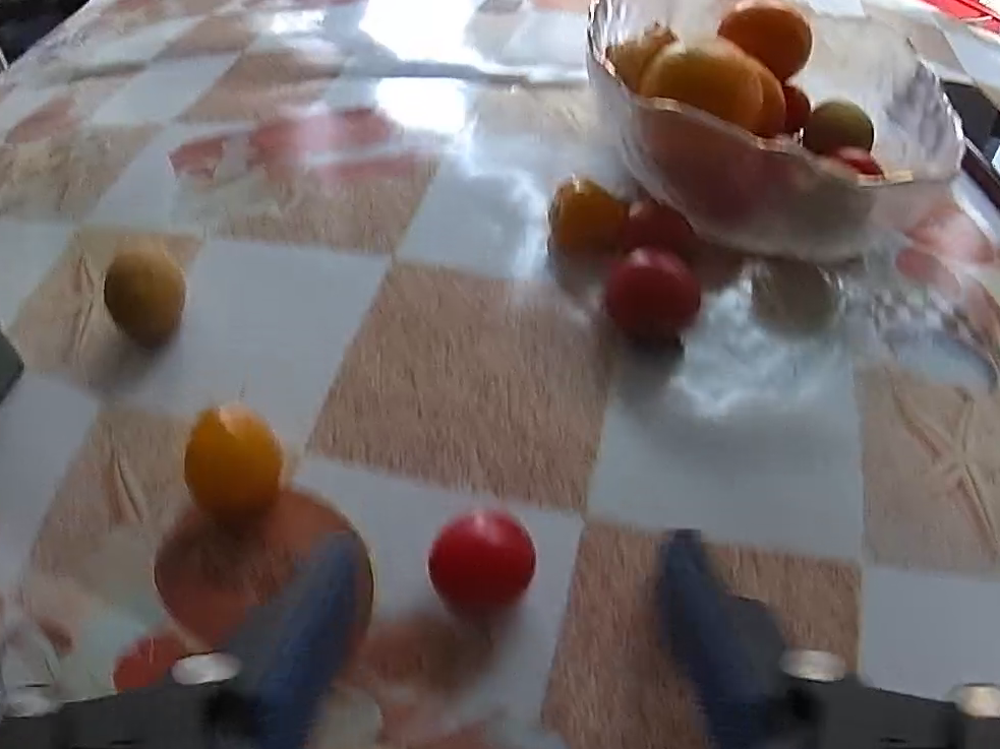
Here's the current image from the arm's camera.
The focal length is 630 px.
<question>For the greenish-brown fruit at x=146, y=291 to end up at the small red tomato at x=482, y=560, does it shift right or left?</question>
<answer>right</answer>
<question>Which way along the image's horizontal axis does the small red tomato at x=482, y=560 need to go to meet the orange fruit at x=233, y=458? Reply with left or right.</question>
<answer>left</answer>
<question>On screen, must the greenish-brown fruit at x=146, y=291 move down or up to reach the orange fruit at x=233, y=458?</question>
<answer>down</answer>
<question>Which vertical direction in the frame gets the greenish-brown fruit at x=146, y=291 over to the small red tomato at x=482, y=560?</question>
<answer>down</answer>
<question>width of the small red tomato at x=482, y=560 less than 4 centimetres? (yes/no)</question>
<answer>Yes.</answer>
